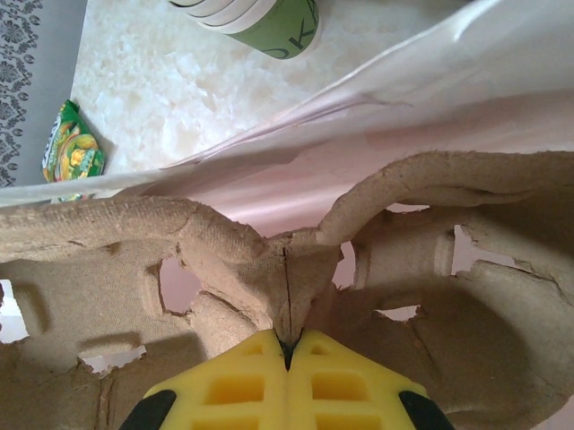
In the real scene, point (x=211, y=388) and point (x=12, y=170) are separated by 70.3 cm, point to point.
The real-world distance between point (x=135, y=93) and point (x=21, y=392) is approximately 46.5 cm.
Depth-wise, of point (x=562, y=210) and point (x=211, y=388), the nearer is point (x=211, y=388).
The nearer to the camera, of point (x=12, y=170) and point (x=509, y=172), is point (x=509, y=172).
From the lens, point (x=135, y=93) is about 49.2 cm away.
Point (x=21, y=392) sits 10.9 cm from the camera.
